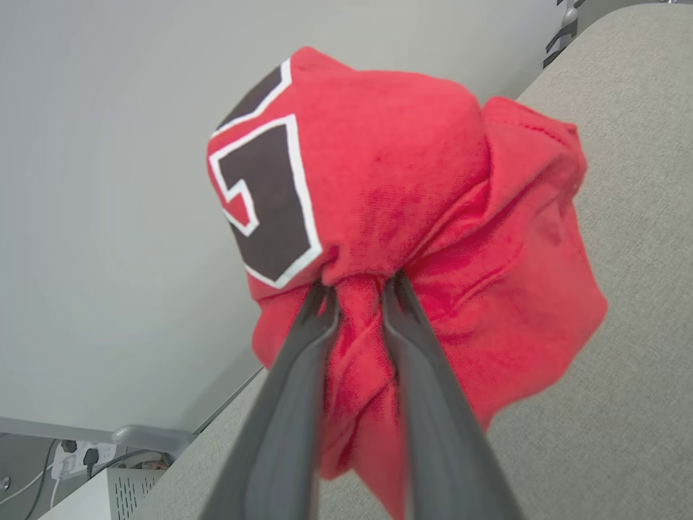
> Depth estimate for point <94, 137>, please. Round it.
Close to 0.35 m.
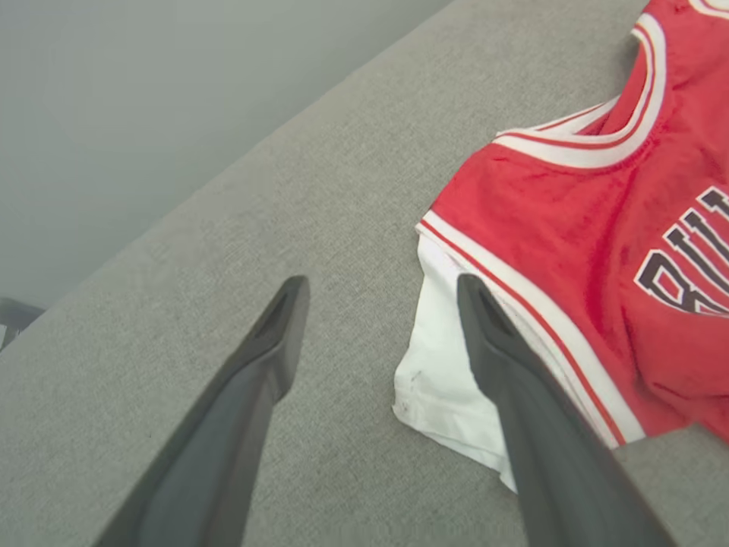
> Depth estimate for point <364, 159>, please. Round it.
Close to 0.28 m.
